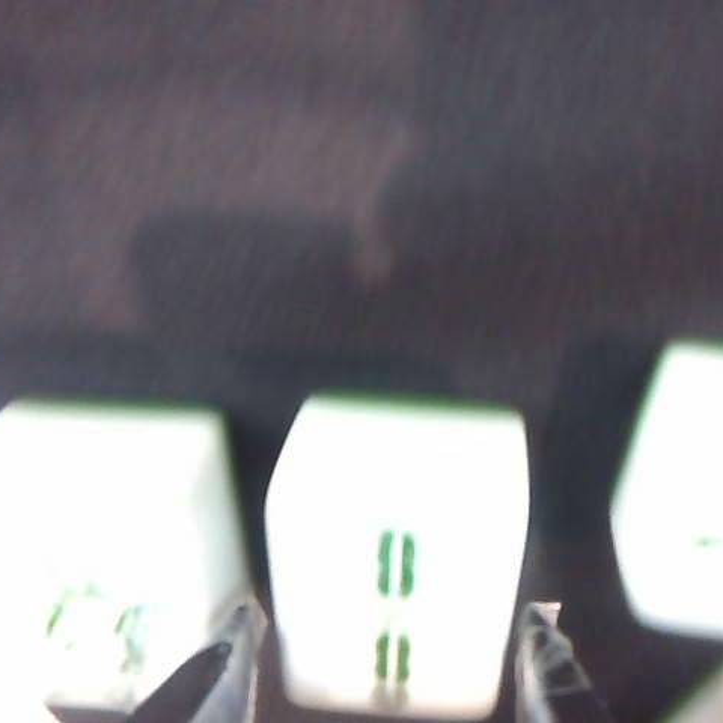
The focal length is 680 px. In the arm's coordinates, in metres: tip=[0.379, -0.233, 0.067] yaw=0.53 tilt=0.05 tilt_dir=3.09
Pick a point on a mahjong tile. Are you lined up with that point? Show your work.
Mahjong tile: pixel (396, 552)
Where the gripper would land: (385, 628)
Gap right in the image ≈ 0.002 m
Gap up in the image ≈ 0.015 m
Image right, in the arm's axes = (cos(yaw), sin(yaw)) = (cos(0.53), sin(0.53)) = (0.863, 0.506)
Image up, in the arm's axes = (-sin(yaw), cos(yaw)) = (-0.506, 0.863)
Move = gap right × image right + gap up × image up = 0.002 × (0.863, 0.506) + 0.015 × (-0.506, 0.863) = (-0.006, 0.014) m
Target = tip + move = (0.379, -0.233) + (-0.006, 0.014) = (0.373, -0.219) m
Distance to move = √((-0.006)² + 0.014²) = 0.015 m
Lined up (within 0.02 m)? 0.015 < 0.02, so yes
